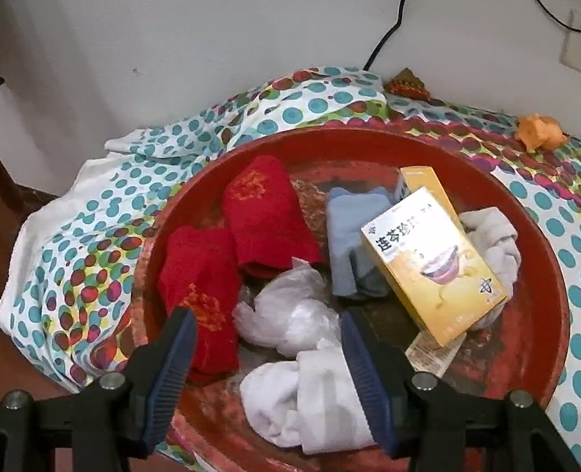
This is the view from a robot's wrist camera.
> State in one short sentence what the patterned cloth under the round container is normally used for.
It is normally used to cover and protect a table.
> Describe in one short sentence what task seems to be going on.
A gripper seems to be picking up or sorting items in a round container.
> Which of the two, the yellow box at (433, 267) or the spot at pixel (412, 160), is further from the camera?
the spot at pixel (412, 160)
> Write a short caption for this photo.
Gripper over a tray of mixed items
